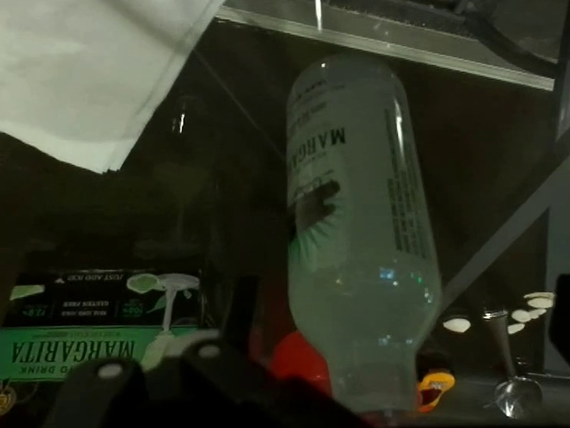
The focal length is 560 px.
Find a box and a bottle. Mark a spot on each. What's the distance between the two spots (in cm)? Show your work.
Box: pixel (63, 349), depth ~ 30.2 cm
Bottle: pixel (359, 199), depth ~ 17.1 cm
Offset in the image plane ~ 16.3 cm
Depth offset = 30.2 - 17.1 = 13.1 cm
Distance = sqrt(offset in the image plane**2 + depth offset**2) = sqrt(16.3**2 + 13.1**2) = 20.9 cm
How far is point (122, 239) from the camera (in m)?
0.334
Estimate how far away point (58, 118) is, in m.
0.228
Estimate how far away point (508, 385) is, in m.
0.488
